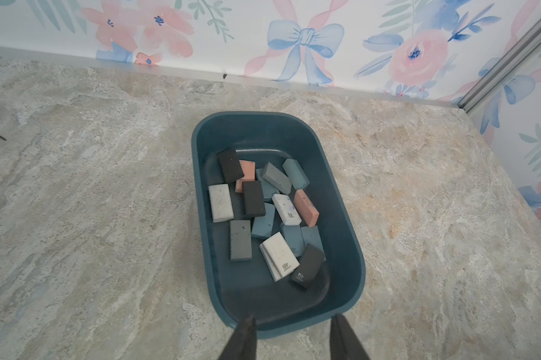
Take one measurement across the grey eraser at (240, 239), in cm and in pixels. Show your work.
Physical size ≈ 4.4 cm
Edges: (240, 220), (241, 259)
Size in pixels = √((241 − 240)² + (259 − 220)²) = 39 px
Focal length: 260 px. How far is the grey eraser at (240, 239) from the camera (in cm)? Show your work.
Depth = focal length × physical size ÷ size in pixels = 260 × 4.4 ÷ 39 = 29.3 cm
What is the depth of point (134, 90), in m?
0.384
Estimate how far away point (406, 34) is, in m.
0.517
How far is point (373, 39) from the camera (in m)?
0.510
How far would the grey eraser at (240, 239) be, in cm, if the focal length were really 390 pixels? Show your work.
Depth = focal length × physical size ÷ size in pixels = 390 × 4.4 ÷ 39 = 44.0 cm
